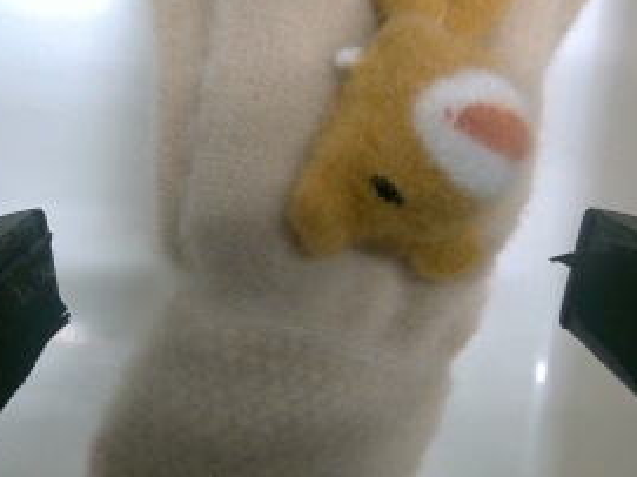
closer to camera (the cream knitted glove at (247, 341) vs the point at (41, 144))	The cream knitted glove at (247, 341)
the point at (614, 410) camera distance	18.0 cm
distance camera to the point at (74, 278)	12.6 cm
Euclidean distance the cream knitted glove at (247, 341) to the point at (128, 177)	6.0 cm
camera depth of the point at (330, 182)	8.6 cm
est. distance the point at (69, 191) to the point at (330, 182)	7.4 cm
